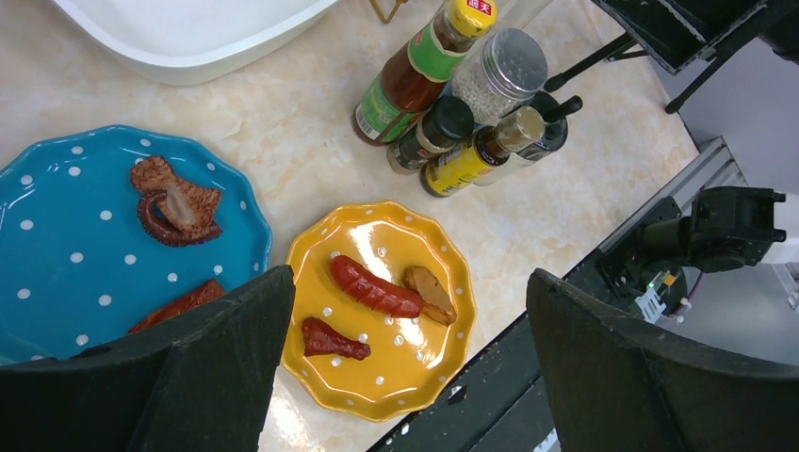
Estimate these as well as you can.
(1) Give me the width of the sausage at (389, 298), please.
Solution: about 26 mm
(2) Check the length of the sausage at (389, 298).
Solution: about 91 mm
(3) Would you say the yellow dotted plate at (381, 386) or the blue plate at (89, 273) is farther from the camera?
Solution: the yellow dotted plate
